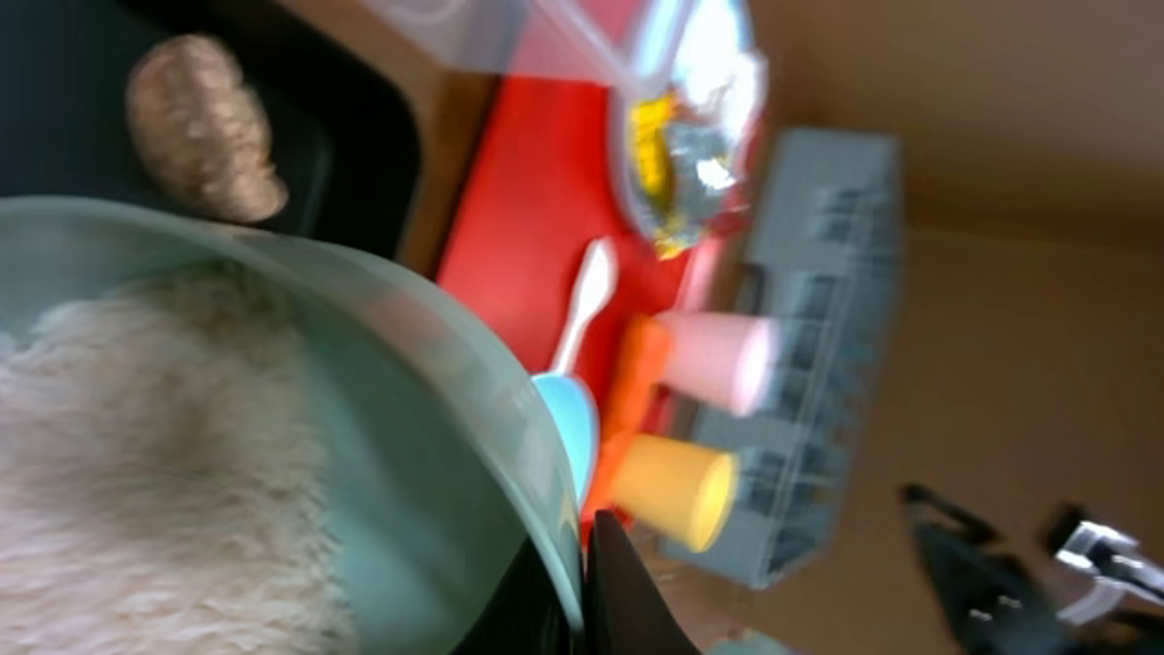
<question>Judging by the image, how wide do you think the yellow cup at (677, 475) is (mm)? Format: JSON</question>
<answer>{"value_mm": 88}</answer>
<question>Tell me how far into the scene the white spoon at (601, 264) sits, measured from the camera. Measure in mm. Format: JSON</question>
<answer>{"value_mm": 369}</answer>
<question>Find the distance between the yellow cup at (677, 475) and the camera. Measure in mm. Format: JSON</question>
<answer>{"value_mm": 418}</answer>
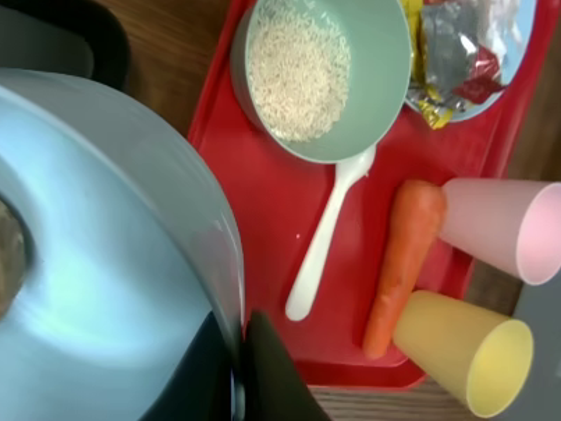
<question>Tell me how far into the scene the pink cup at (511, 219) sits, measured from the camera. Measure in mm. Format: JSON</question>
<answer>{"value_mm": 314}</answer>
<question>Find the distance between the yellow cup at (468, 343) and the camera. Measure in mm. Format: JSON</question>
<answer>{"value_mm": 318}</answer>
